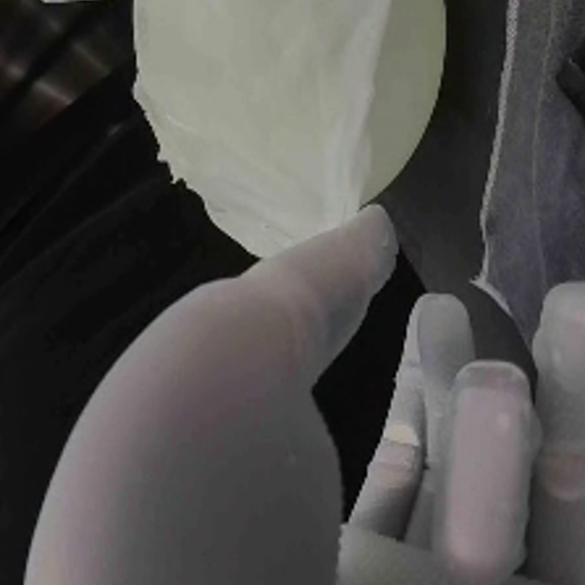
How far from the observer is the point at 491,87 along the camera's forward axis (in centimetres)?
15.4

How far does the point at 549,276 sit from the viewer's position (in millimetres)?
150

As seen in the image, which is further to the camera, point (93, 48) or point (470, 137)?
point (93, 48)

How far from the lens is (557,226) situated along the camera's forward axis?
13.9 centimetres

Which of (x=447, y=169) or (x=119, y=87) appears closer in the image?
(x=447, y=169)

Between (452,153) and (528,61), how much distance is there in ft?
0.307

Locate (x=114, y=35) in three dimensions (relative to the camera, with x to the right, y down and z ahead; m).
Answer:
(-0.542, -0.639, 0.932)

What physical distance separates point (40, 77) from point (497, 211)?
1249 millimetres

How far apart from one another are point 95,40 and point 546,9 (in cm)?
119.4

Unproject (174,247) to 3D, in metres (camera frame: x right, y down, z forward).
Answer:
(-0.304, -0.097, 0.899)

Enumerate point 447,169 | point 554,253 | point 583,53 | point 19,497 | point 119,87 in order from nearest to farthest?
1. point 583,53
2. point 554,253
3. point 447,169
4. point 19,497
5. point 119,87

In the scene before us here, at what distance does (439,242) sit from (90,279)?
0.954 meters

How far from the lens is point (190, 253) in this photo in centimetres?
88.2

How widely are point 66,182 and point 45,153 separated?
11.1 cm

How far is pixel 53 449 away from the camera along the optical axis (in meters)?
0.767

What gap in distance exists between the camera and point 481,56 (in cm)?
15.1

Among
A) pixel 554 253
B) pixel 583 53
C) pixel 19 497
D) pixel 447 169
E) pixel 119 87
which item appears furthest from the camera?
pixel 119 87

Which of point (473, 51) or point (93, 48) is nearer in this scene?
point (473, 51)

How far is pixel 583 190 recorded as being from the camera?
119mm

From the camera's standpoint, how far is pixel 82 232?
1.005 metres

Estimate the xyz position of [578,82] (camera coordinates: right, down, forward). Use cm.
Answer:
(9.7, -6.4, 9.4)

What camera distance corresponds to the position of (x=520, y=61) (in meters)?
0.126

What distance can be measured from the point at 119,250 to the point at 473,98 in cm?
96.4
